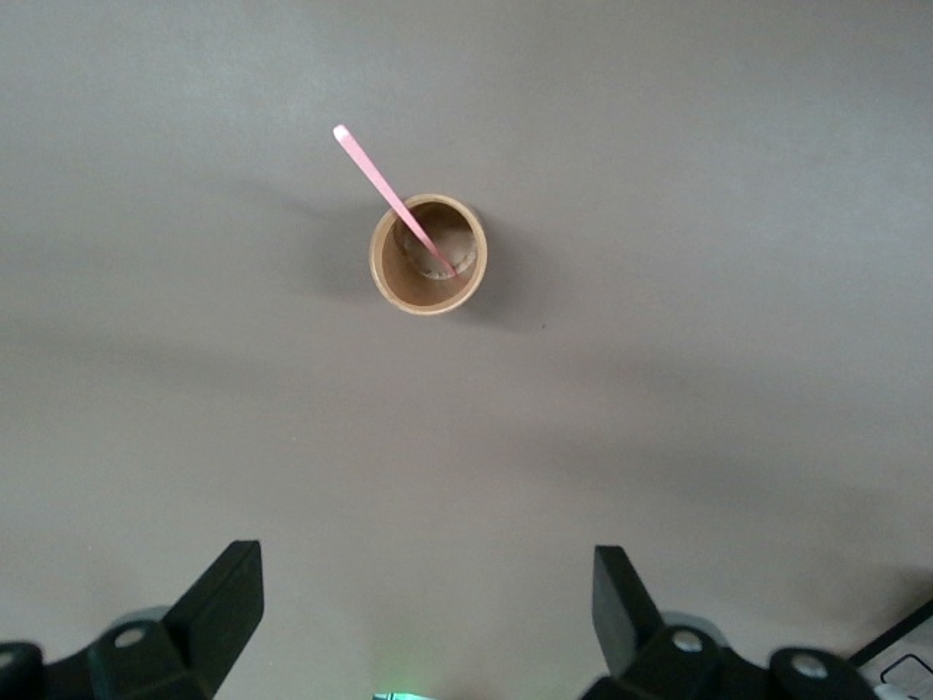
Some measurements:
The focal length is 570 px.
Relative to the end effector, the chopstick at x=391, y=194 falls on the left.
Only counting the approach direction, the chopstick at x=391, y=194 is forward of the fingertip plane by 20.1 cm.
